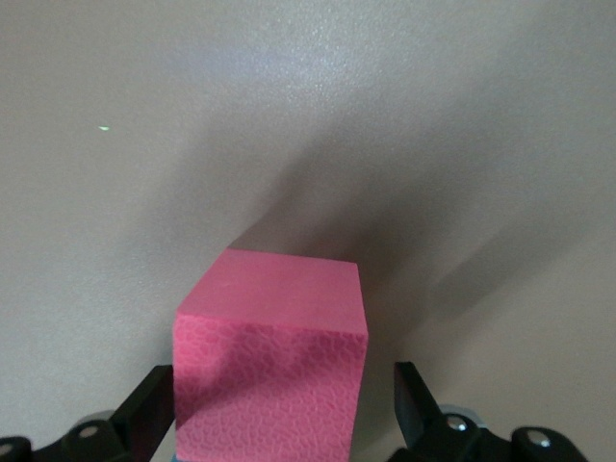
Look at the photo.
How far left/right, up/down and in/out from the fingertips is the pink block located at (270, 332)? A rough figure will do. Left 0 inches; up 1 inch; back 2 inches.
